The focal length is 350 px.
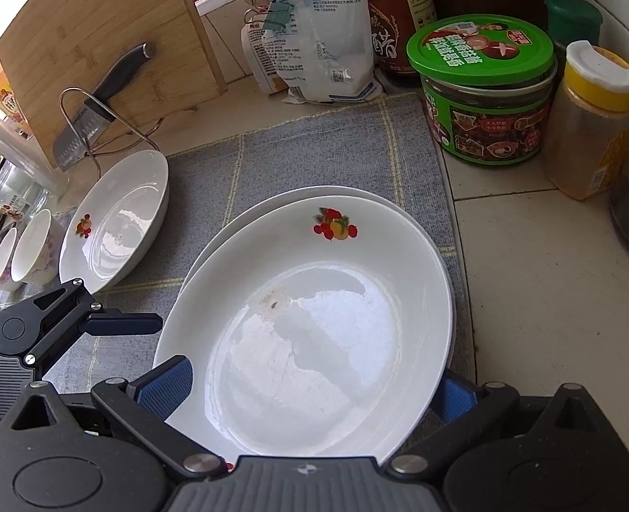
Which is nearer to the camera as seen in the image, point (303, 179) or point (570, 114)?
point (570, 114)

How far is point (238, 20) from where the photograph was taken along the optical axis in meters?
0.33

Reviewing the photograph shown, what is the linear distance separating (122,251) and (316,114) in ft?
0.79

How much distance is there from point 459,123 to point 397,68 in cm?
11.0

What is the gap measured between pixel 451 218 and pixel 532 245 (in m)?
0.06

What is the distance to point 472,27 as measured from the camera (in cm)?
19.3

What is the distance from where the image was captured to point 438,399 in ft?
0.35

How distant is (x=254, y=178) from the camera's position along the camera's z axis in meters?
0.31

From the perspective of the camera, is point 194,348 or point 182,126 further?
point 182,126

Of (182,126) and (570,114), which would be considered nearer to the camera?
(570,114)

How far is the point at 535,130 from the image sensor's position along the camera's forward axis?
190 millimetres

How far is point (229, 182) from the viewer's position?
31.7 cm

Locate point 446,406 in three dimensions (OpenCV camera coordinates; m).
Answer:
(0.044, 0.049, 0.103)

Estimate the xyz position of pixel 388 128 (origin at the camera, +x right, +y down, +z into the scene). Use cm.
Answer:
(6.1, -10.7, 27.6)

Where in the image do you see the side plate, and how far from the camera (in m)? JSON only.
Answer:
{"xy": [116, 220], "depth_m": 0.362}

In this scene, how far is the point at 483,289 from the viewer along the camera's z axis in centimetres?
19.2

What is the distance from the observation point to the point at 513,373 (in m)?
0.16

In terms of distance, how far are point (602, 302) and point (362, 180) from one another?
18.9 centimetres
